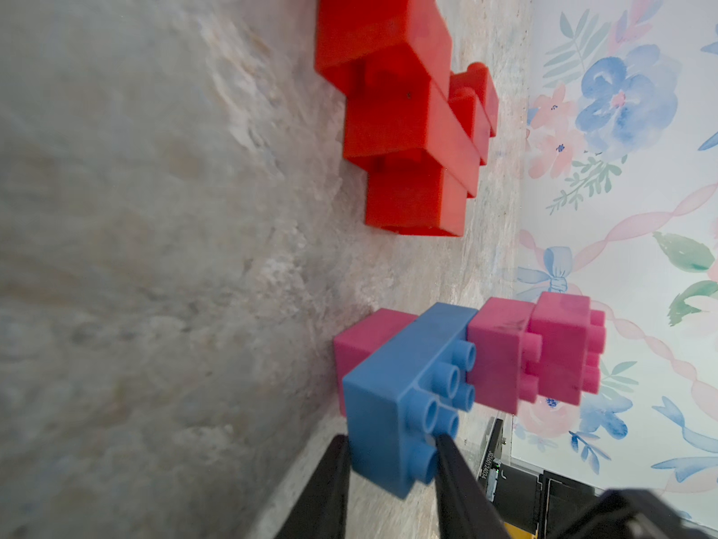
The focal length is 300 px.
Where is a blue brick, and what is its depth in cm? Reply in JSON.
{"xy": [406, 390], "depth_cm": 7.6}
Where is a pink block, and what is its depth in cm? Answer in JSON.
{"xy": [367, 335], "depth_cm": 10.7}
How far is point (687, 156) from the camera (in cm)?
47.2
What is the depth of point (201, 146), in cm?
6.2
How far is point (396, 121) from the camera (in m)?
0.091
